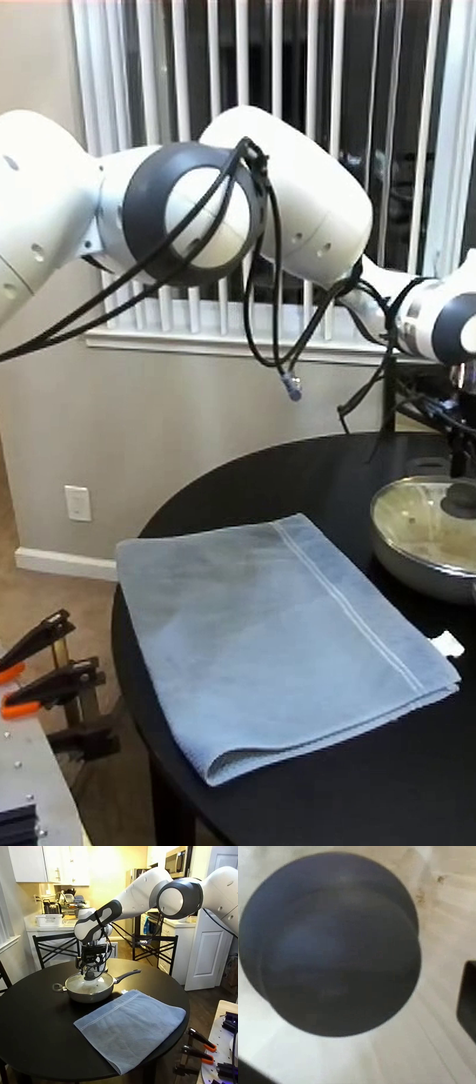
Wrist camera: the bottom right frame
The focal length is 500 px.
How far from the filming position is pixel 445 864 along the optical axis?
0.29 meters

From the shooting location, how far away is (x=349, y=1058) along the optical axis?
328 millimetres

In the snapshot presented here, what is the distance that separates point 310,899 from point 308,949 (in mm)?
16

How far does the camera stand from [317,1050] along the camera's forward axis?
325 mm

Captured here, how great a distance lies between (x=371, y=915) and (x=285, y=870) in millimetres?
33

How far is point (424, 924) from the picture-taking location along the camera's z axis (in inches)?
12.17

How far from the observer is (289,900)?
163 millimetres

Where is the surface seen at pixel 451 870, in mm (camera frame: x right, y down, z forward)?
(50, -52, 295)

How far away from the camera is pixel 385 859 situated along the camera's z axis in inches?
11.22

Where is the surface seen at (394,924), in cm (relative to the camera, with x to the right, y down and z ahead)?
(1.1, -1.3, 16.7)

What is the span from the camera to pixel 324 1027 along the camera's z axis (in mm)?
173

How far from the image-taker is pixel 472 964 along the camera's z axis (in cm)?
16.9

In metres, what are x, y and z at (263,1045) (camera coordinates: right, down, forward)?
(-0.058, 0.052, 0.318)

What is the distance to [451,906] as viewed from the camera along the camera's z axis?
0.30 m

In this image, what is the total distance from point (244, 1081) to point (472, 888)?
0.768 feet
